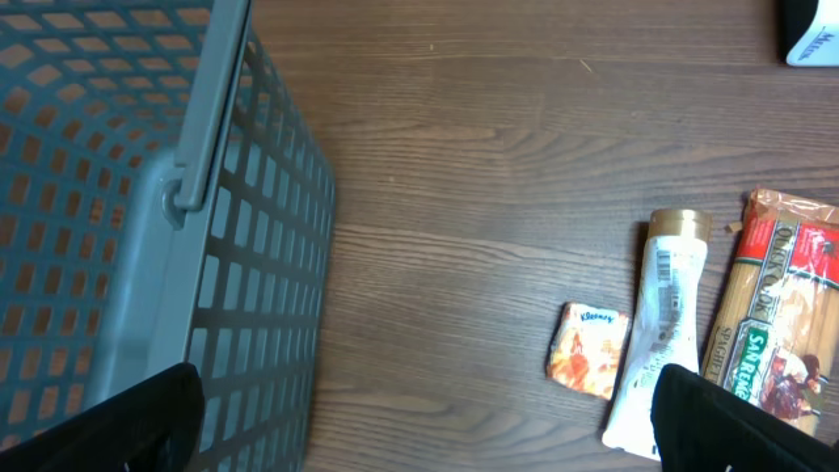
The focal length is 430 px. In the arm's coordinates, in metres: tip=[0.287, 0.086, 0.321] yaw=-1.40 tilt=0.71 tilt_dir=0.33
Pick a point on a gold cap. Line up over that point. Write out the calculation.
Gold cap: pixel (671, 222)
Going straight down, the gripper lands at: (465, 352)
Offset right in the picture ≈ 0.181 m
Offset up in the picture ≈ 0.112 m
Picture right, in the arm's axes = (cos(yaw), sin(yaw)) = (cos(-1.40), sin(-1.40)) = (0.170, -0.985)
Picture up, in the arm's axes = (-sin(yaw), cos(yaw)) = (0.985, 0.170)
Move = offset right × picture right + offset up × picture up = 0.181 × (0.170, -0.985) + 0.112 × (0.985, 0.170) = (0.141, -0.159) m
Target = tip + move = (0.287, 0.086) + (0.141, -0.159) = (0.428, -0.073) m
Distance to move = √(0.141² + (-0.159)²) = 0.213 m
Lined up before the move (within 0.02 m)? 0.213 ≥ 0.02, so no
